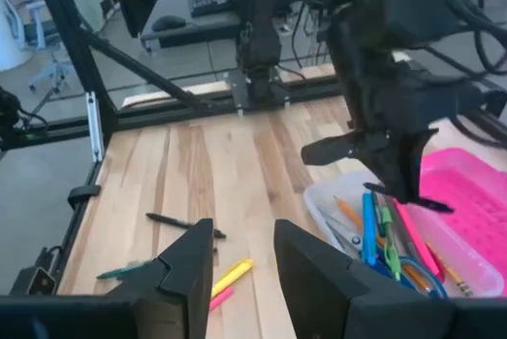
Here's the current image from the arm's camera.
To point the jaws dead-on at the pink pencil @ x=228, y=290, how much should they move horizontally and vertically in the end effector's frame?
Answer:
The alignment correction needed for the pink pencil @ x=228, y=290 in the end effector's frame is 0.2 in to the right and 8.6 in down.
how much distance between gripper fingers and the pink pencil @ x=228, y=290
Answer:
The fingertips are 12.4 in from the pink pencil @ x=228, y=290.
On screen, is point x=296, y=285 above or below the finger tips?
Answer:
In the 2D image, point x=296, y=285 is below the finger tips.
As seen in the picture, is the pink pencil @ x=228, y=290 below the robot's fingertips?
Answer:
Yes.
